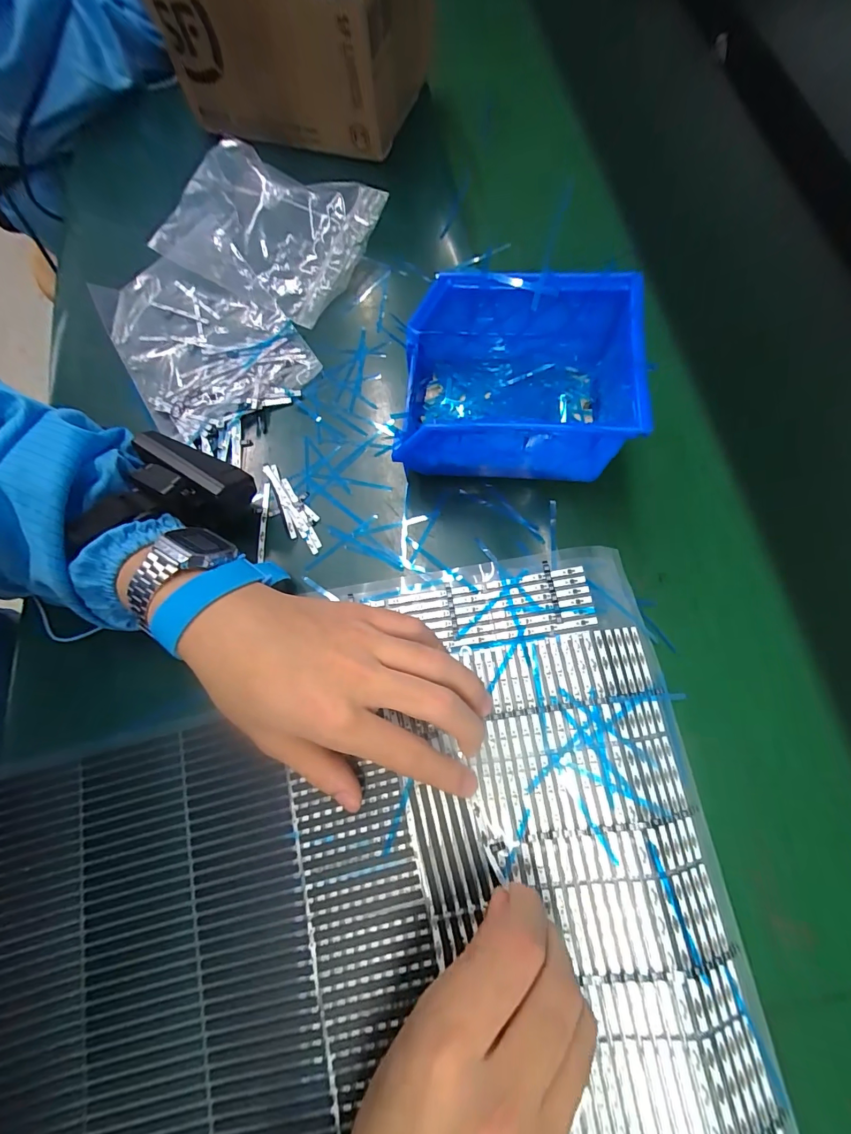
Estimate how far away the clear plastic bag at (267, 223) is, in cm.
37.2
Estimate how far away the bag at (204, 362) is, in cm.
35.1
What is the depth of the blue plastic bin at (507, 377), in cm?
27.8
